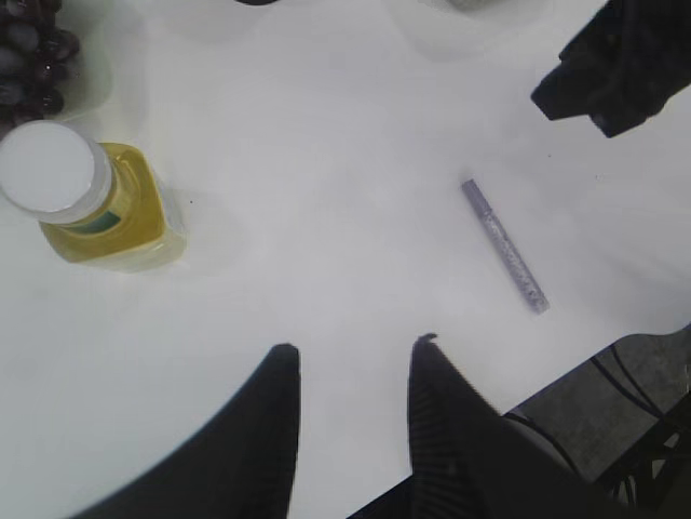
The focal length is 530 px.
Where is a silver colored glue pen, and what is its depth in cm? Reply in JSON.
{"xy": [524, 280], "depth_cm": 45.6}
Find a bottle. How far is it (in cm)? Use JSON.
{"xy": [104, 211], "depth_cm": 24.1}
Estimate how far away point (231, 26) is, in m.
0.440
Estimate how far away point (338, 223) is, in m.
0.441
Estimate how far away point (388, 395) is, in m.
0.435
